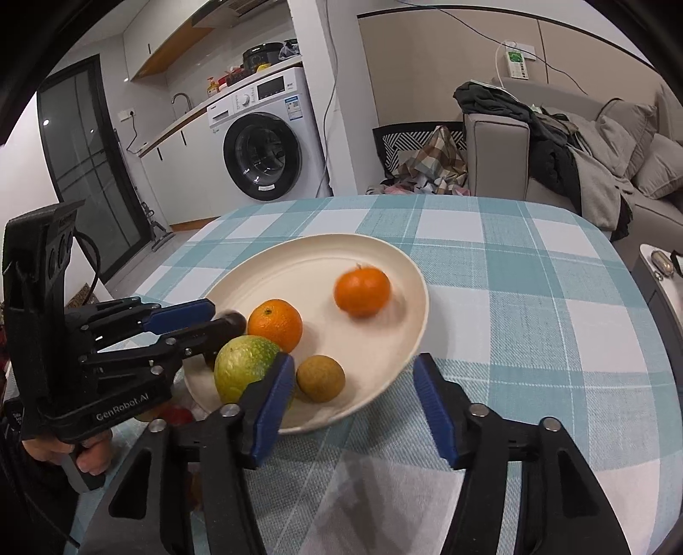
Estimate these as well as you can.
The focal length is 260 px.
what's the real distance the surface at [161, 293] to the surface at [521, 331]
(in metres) approximately 0.427 metres
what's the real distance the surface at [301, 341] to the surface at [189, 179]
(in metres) approximately 1.970 metres
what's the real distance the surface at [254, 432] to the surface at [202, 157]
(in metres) approximately 1.858 metres
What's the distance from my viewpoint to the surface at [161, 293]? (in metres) approximately 0.307 metres
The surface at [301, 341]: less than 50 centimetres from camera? yes
